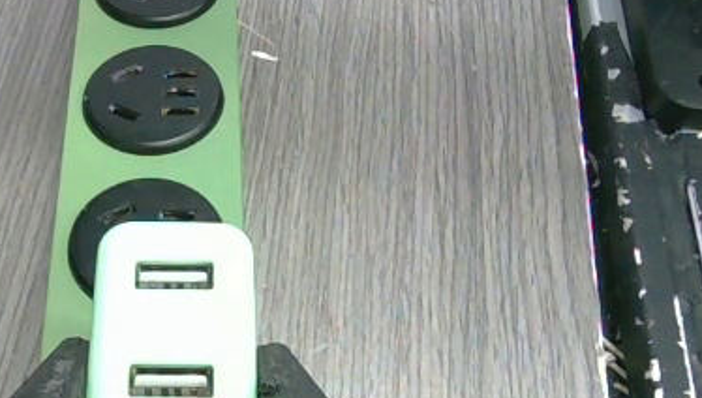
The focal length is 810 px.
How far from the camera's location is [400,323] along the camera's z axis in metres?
0.212

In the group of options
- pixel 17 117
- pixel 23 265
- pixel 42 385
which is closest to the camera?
pixel 42 385

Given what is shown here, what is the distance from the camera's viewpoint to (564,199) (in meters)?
0.243

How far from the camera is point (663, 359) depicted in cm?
21.6

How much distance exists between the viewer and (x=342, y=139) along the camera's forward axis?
24.6cm

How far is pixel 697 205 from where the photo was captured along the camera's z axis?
0.246 metres

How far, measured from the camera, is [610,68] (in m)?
0.273

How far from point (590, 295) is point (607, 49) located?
9.0cm

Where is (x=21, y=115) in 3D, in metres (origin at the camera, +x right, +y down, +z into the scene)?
(-0.100, -0.026, 0.236)

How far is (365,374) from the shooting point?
20.2 cm

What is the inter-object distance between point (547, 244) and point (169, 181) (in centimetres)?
10.5

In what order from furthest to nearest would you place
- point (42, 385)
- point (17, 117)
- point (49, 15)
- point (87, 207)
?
point (49, 15) > point (17, 117) > point (87, 207) > point (42, 385)

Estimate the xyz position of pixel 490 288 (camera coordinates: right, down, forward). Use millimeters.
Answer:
(35, 24, 222)

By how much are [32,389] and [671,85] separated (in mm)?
210

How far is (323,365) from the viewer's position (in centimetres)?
20.3

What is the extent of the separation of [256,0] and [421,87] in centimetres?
6.3

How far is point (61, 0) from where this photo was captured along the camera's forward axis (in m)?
0.267

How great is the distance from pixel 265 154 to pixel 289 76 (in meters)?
0.032

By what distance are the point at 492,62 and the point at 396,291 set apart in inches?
3.59

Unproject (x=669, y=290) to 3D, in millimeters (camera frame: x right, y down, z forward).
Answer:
(80, 24, 229)

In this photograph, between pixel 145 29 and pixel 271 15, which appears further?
pixel 271 15
